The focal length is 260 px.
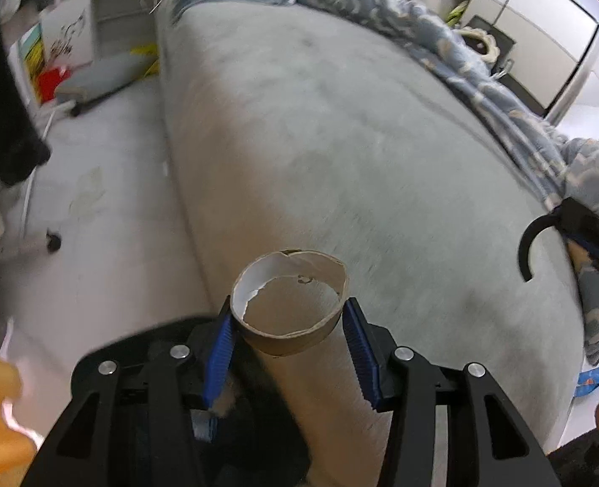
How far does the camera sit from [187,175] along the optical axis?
1.201ft

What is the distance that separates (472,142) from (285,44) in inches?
12.43

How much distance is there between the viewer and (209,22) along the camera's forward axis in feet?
1.17

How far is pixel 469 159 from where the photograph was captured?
0.26 meters

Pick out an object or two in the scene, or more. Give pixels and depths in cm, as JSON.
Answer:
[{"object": "grey stool", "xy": [98, 79], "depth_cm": 65.6}, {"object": "short brown cardboard tube", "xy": [288, 339], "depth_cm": 9.6}]

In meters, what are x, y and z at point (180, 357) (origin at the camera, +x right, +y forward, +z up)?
(-0.038, 0.072, -0.037)

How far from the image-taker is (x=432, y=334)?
132mm

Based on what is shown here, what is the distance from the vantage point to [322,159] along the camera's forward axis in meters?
0.19

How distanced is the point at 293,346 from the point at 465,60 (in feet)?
2.41

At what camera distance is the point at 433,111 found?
311 mm

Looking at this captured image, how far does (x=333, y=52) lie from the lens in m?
0.33

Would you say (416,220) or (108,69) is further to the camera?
(108,69)

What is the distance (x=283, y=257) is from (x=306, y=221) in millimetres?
50

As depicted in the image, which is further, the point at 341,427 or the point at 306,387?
the point at 306,387

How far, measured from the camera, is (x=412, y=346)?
0.425 ft

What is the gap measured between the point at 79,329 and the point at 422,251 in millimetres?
629

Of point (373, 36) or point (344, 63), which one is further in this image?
point (373, 36)

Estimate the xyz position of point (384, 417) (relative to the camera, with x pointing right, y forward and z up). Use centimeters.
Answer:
(4.9, 11.8, -9.9)
